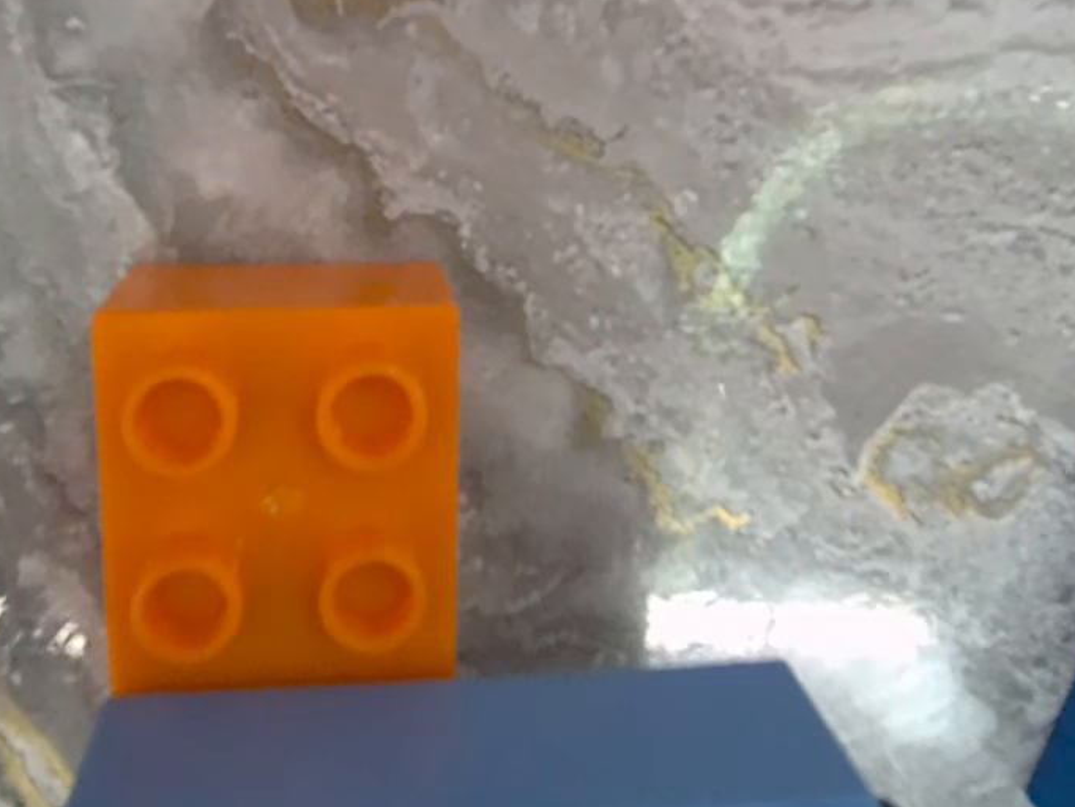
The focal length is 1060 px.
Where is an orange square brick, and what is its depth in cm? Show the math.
Pixel: (281, 416)
Edges: (100, 479), (458, 468)
Apparent size = sqrt((458 - 100)**2 + (479 - 468)**2) = 358 px
True size ~ 3.1 cm
Depth = focal length * true size / apparent size = 1060 * 3.1 / 358 = 9.2 cm
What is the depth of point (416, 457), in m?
0.10
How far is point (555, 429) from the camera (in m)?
0.12
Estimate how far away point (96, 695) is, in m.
0.12
